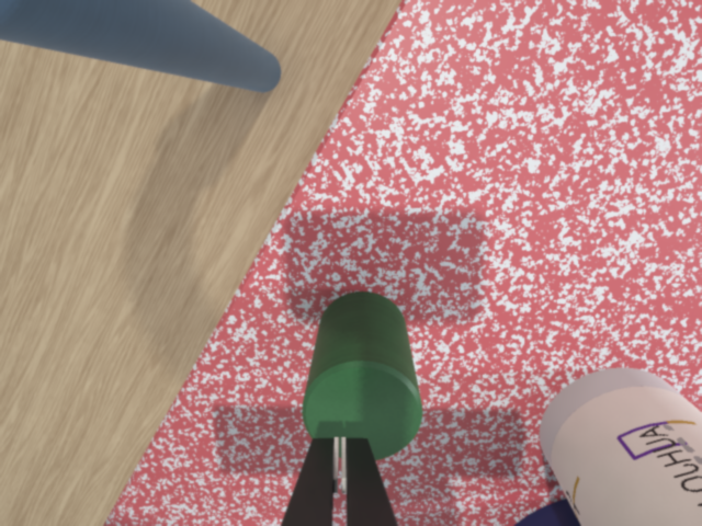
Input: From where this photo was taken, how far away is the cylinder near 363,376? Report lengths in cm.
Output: 13.9 cm
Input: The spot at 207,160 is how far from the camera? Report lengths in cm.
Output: 106.5 cm
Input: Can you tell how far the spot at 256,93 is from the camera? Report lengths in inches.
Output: 39.9 in
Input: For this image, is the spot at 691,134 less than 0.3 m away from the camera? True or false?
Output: true
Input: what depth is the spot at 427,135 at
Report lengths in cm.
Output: 17.3 cm
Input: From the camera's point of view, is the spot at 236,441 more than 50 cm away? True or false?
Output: false
